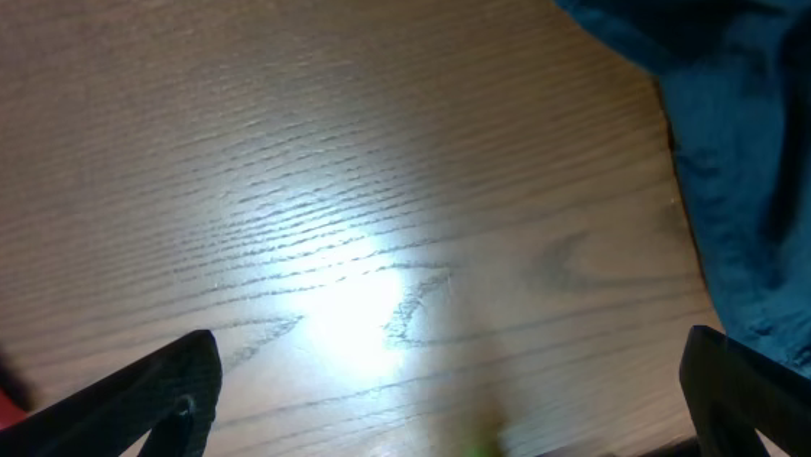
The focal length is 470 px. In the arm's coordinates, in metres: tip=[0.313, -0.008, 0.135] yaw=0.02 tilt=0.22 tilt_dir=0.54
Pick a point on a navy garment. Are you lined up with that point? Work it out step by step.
Navy garment: at (764, 20)
Where the gripper would land: (391, 171)
Offset right in the image ≈ 0.179 m
Offset up in the image ≈ 0.072 m
Image right, in the arm's axes = (cos(yaw), sin(yaw)) = (cos(0.02), sin(0.02)) = (1.000, 0.020)
Image up, in the arm's axes = (-sin(yaw), cos(yaw)) = (-0.020, 1.000)
Move = offset right · image right + offset up · image up = 0.179 · (1.000, 0.020) + 0.072 · (-0.020, 1.000) = (0.178, 0.076) m
Goal = tip + move = (0.313, -0.008) + (0.178, 0.076) = (0.491, 0.068) m
Length of the move = √(0.178² + 0.076²) = 0.194 m
Lined up (within 0.02 m)? 0.194 ≥ 0.02, so no
